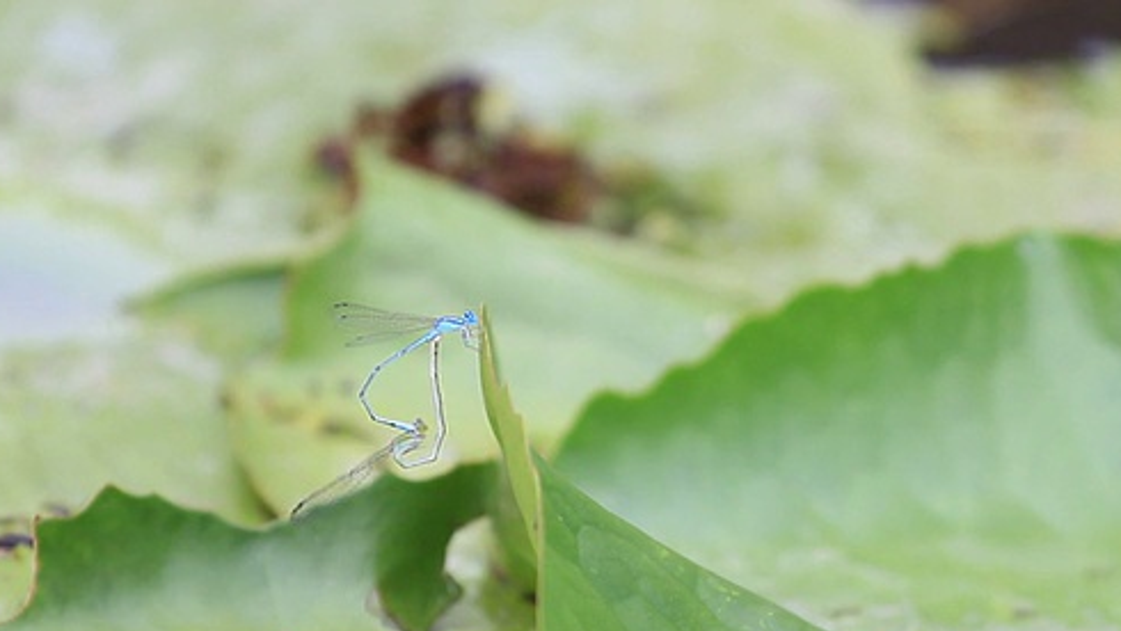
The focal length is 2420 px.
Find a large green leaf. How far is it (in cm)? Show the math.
Pixel: (454, 268)
Endpoints: (229, 392), (714, 268)
Apparent size = sqrt((714 - 229)^2 + (392 - 268)^2) = 501 px
Actual size ≈ 8.3 cm
Depth = focal length * actual size / apparent size = 2420 * 8.3 / 501 = 40.1 cm
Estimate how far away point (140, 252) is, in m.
0.440
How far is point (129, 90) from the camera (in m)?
0.496
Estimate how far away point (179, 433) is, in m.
0.372
